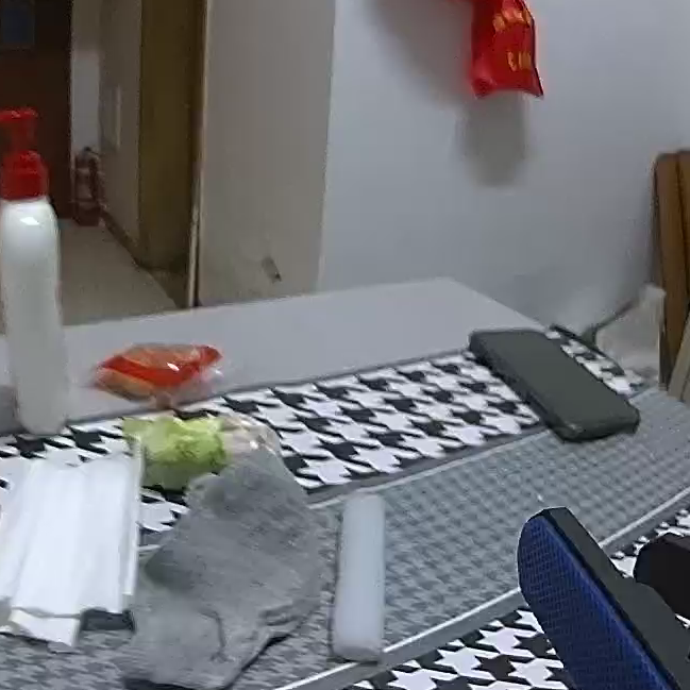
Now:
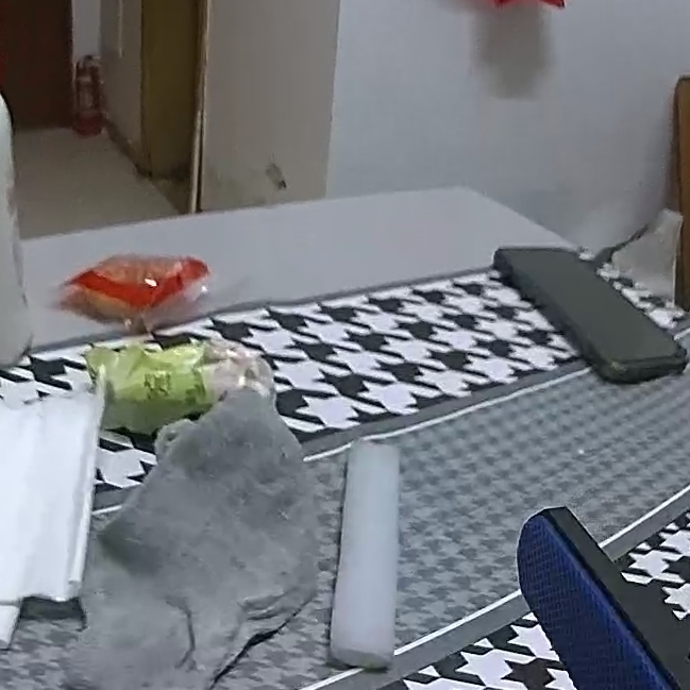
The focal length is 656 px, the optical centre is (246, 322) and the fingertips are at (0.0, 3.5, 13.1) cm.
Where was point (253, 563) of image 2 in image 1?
[269, 582]
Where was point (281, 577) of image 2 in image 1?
[291, 592]
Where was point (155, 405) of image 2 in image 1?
[183, 465]
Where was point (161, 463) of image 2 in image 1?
[192, 507]
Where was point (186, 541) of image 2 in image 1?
[214, 565]
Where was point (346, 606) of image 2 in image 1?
[343, 616]
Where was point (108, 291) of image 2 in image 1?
[136, 374]
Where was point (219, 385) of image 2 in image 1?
[236, 448]
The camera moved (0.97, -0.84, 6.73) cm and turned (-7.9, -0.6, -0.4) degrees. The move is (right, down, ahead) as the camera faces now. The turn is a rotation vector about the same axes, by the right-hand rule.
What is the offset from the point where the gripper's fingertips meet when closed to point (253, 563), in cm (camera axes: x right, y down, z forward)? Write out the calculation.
Same point in image 1: (269, 582)
Lens distortion: too large to triangulate
Depth by eye ≈ 22.0 cm
Right of the camera ≈ 0.3 cm
Down from the camera ≈ 8.5 cm
From the fingertips = (right, down, depth) - fingertips = (0.3, 8.5, 22.0) - (0.0, 3.5, 13.1) = (0.3, 5.0, 8.9) cm
If I closed now, would that point be between the fingertips? no
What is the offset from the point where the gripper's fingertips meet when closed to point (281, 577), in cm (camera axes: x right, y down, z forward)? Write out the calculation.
Same point in image 1: (291, 592)
Lens distortion: too large to triangulate
Depth by eye ≈ 21.7 cm
Right of the camera ≈ 1.2 cm
Down from the camera ≈ 8.9 cm
From the fingertips = (right, down, depth) - fingertips = (1.2, 8.9, 21.7) - (0.0, 3.5, 13.1) = (1.2, 5.4, 8.6) cm
If I closed now, would that point be between the fingertips? no
